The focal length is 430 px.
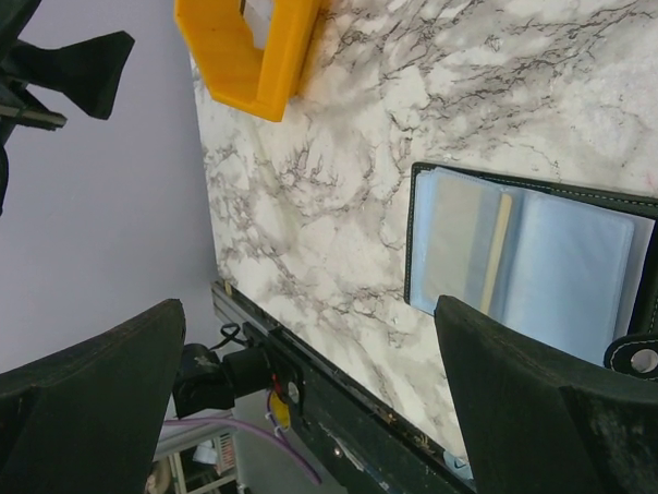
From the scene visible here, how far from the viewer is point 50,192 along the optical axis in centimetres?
69.1

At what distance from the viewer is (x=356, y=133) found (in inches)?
13.68

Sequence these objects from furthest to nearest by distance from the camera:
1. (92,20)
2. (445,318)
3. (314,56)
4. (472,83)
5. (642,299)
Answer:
(92,20)
(314,56)
(472,83)
(642,299)
(445,318)

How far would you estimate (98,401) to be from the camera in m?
0.09

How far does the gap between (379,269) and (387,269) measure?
1.0 cm

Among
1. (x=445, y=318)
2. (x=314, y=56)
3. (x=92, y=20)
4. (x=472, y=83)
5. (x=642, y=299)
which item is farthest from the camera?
(x=92, y=20)

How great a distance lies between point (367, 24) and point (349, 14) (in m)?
0.03

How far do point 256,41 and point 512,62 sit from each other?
0.30 meters

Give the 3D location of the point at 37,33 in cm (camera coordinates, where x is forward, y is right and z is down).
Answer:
(64.4, -44.5, -32.6)

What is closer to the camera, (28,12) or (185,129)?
(28,12)

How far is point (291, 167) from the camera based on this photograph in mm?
460

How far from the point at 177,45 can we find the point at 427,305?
0.68 meters

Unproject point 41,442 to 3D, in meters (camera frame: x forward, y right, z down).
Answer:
(0.072, -0.049, 0.034)

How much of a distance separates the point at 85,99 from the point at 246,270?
0.34 m

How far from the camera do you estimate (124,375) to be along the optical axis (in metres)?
0.10

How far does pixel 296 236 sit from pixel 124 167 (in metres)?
0.43

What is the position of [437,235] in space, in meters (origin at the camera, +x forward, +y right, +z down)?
(0.274, 0.069, -0.008)

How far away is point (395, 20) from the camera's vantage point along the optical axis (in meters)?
0.28

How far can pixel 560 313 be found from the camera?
0.21m

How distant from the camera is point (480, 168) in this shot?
0.812ft

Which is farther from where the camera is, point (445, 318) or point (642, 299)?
point (642, 299)

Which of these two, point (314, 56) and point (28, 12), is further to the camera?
point (314, 56)

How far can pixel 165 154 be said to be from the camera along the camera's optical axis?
0.77 meters
